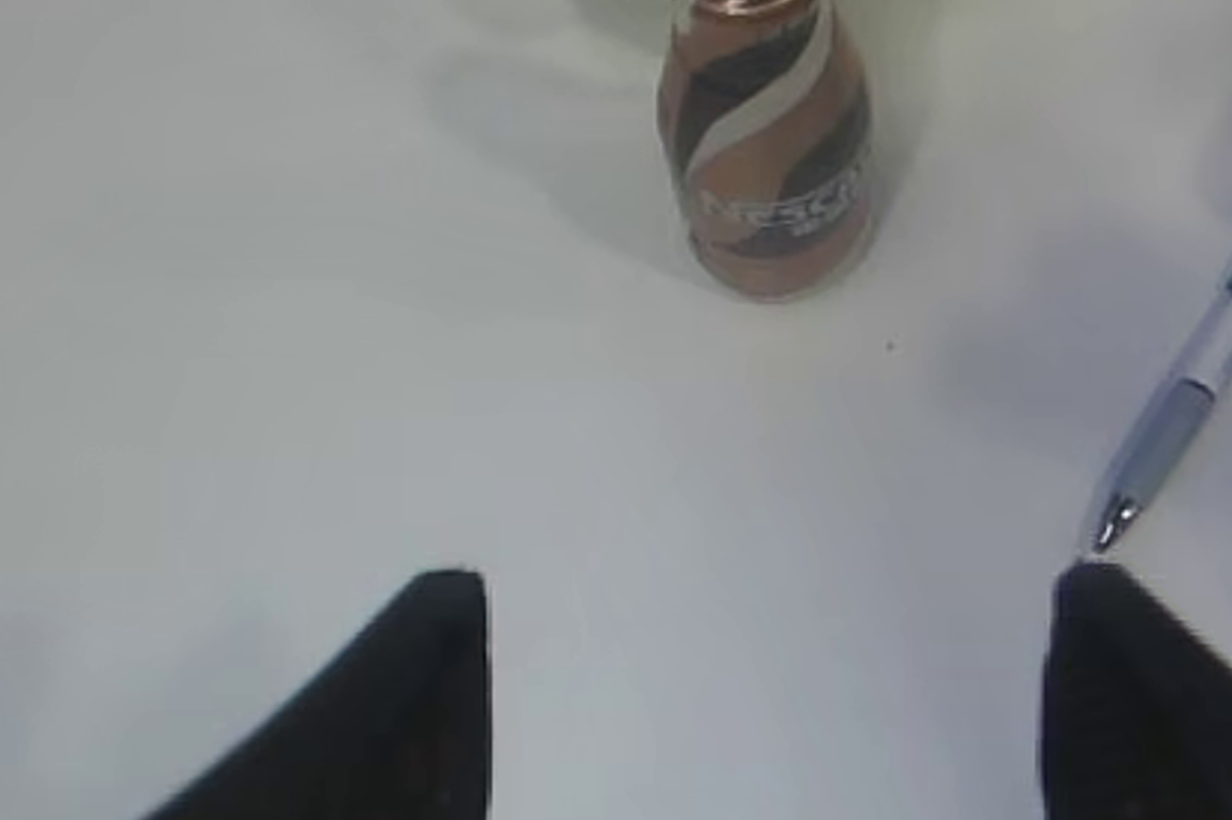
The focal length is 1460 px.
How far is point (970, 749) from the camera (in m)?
0.38
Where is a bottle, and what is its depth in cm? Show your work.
Pixel: (768, 93)
Opposite edges: (669, 58), (857, 58)
Span in the image = 857 - 669 = 188 px
Actual span ≈ 4.8 cm
Depth = focal length · actual span / span in the image = 1460 · 4.8 / 188 = 37.3 cm
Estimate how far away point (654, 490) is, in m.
0.42
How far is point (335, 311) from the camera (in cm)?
45.1
